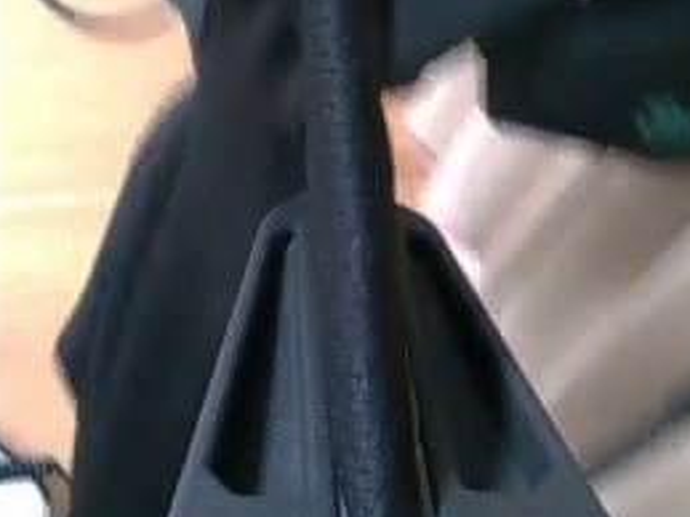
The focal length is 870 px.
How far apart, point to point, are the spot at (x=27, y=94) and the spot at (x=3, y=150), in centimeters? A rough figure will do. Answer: Approx. 13 centimeters
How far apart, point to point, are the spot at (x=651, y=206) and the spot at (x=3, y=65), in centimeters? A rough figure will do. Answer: Approx. 109 centimeters
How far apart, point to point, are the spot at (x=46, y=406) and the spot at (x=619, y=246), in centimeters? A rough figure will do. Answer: Approx. 81 centimeters
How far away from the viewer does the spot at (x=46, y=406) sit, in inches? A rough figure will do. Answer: Approx. 47 inches
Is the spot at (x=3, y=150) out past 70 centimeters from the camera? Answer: Yes
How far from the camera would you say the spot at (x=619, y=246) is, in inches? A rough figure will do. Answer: Approx. 43 inches
